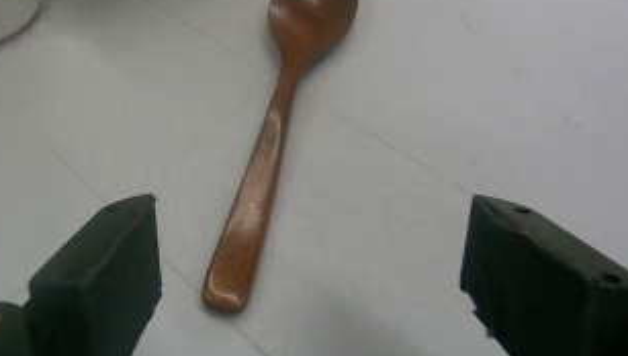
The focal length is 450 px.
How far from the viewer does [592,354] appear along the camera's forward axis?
0.228 feet

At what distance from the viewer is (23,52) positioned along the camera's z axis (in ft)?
0.705

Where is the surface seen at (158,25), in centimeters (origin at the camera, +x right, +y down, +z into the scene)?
(-8.0, -7.9, 22.5)

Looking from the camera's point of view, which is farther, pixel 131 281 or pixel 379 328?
pixel 379 328

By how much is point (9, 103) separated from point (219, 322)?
5.84 inches

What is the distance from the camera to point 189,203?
16.9 cm

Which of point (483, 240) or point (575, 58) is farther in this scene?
point (575, 58)

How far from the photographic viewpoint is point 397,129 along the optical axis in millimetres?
190

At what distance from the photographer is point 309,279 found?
0.502 feet

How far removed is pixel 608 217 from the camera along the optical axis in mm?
170

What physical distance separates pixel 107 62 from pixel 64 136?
47mm

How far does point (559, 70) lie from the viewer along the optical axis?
0.211 m

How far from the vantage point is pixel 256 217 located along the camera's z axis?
159mm

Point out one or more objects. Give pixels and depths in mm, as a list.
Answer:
- glossy brown wooden spoon [281, 131]: 180 mm

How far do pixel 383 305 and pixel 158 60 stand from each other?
0.503ft

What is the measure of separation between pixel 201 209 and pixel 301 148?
0.157 feet

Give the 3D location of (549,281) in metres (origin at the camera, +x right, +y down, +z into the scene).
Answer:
(0.038, 0.017, 0.076)

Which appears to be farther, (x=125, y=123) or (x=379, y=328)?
(x=125, y=123)
